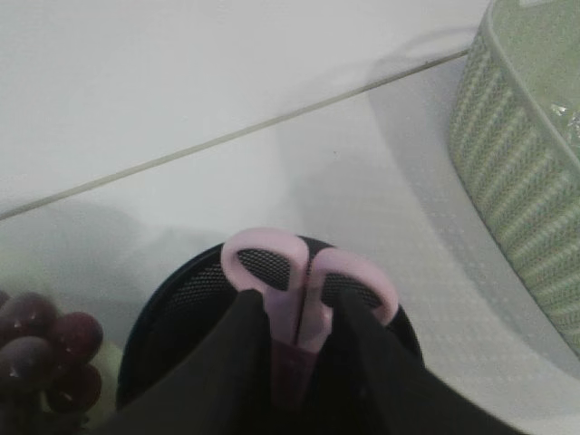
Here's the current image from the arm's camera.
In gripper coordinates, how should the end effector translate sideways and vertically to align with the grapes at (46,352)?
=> 7.9 cm to the left, 2.2 cm down
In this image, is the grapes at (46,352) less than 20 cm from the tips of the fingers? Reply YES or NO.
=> YES
